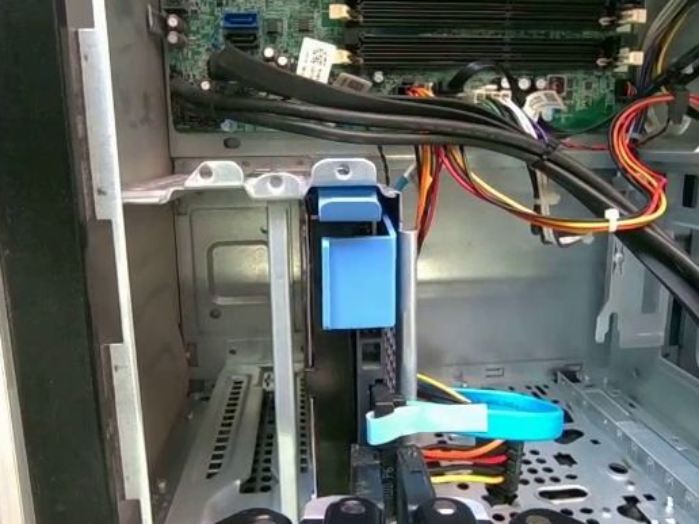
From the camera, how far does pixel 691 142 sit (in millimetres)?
297

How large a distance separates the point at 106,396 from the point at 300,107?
0.125 metres

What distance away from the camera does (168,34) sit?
0.840 feet

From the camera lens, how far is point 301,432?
16.4 centimetres

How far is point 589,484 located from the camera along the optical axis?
0.231 metres

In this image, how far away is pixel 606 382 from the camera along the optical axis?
0.326 m

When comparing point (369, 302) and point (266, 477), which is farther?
point (266, 477)

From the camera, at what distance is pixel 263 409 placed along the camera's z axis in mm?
265

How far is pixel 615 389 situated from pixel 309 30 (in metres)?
0.267

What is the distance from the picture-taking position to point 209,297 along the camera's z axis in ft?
0.996

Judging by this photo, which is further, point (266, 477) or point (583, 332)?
point (583, 332)

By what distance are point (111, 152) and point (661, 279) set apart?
0.207 metres

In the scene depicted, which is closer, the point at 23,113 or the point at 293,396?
the point at 23,113

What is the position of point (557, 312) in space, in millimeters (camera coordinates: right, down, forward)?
(128, 31, 330)

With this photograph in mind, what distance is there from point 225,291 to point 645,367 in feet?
0.772

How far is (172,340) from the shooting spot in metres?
0.271

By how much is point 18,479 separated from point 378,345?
99 mm

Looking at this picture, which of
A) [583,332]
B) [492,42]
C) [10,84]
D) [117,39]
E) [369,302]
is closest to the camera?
[10,84]

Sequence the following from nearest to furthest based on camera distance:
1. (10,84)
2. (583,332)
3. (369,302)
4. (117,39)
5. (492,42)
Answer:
(10,84)
(369,302)
(117,39)
(492,42)
(583,332)

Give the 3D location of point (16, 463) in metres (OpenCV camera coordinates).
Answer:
(-0.082, 0.050, 0.134)

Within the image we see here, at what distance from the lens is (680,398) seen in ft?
0.864

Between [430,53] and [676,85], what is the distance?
0.120 m

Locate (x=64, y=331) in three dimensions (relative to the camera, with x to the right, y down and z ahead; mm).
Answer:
(-69, 17, 129)
